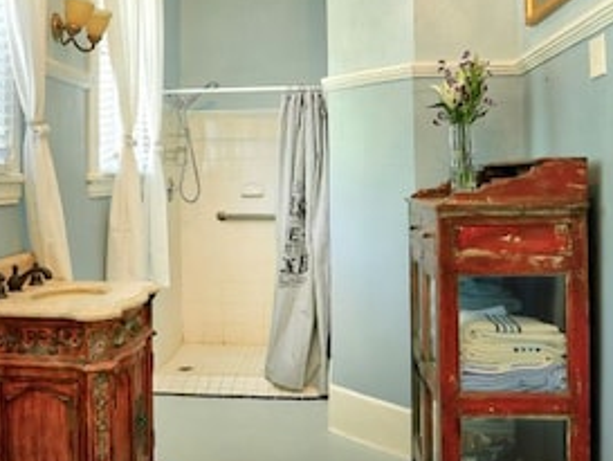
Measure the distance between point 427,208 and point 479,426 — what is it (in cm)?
76

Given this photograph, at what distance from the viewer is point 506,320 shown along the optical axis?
225 centimetres

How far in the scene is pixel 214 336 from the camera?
16.2 ft

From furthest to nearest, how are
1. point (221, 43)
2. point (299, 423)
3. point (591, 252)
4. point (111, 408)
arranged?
point (221, 43) > point (299, 423) > point (591, 252) > point (111, 408)

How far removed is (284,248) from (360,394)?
1.11 meters

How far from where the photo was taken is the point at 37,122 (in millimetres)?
2299

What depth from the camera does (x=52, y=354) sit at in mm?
1805

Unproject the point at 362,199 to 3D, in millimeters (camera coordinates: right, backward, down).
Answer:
(244, -3215, -151)

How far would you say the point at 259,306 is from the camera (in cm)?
489

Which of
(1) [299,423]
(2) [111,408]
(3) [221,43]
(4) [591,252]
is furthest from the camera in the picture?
(3) [221,43]

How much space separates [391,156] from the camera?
10.1 ft

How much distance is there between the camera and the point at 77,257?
116 inches

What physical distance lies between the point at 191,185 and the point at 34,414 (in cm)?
312

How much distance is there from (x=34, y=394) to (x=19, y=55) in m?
1.15

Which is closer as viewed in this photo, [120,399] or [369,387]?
[120,399]

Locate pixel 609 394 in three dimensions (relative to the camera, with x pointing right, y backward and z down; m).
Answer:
(0.85, -2.12, 0.46)

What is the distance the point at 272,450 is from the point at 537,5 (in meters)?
2.12

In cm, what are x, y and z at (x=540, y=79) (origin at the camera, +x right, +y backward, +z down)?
(87, -271, -58)

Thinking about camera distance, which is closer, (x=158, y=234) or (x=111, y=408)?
(x=111, y=408)

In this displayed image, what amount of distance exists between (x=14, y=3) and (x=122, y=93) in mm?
1246

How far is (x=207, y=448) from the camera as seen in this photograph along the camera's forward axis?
122 inches

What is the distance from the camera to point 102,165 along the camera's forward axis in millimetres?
3372

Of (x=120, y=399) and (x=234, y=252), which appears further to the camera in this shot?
(x=234, y=252)
